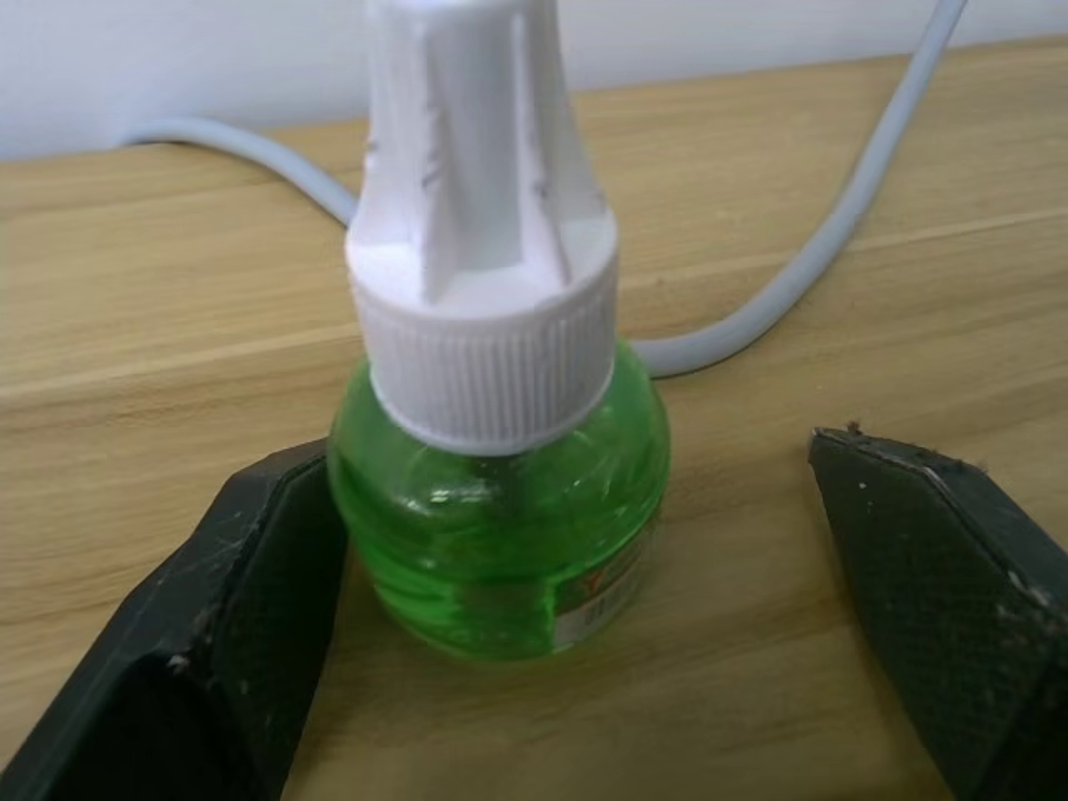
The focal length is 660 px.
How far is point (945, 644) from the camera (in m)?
0.068
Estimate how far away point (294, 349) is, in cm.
12.2
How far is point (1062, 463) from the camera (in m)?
0.105
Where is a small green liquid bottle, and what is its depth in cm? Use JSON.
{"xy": [498, 519], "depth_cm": 6.4}
